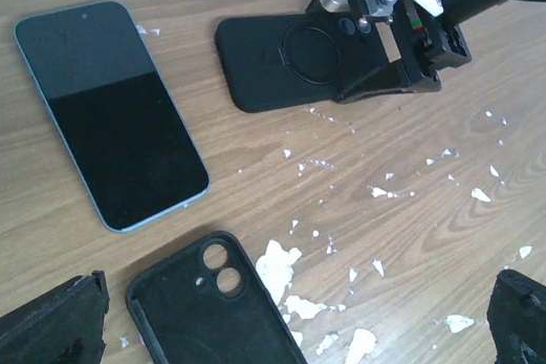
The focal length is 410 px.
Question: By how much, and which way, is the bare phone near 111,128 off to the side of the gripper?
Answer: left: 114 mm

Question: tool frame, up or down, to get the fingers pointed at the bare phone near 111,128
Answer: down

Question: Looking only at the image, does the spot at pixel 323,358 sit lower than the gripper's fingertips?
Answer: yes

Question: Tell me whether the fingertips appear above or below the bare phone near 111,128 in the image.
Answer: below

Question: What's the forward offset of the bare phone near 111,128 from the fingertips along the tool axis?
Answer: 166 mm

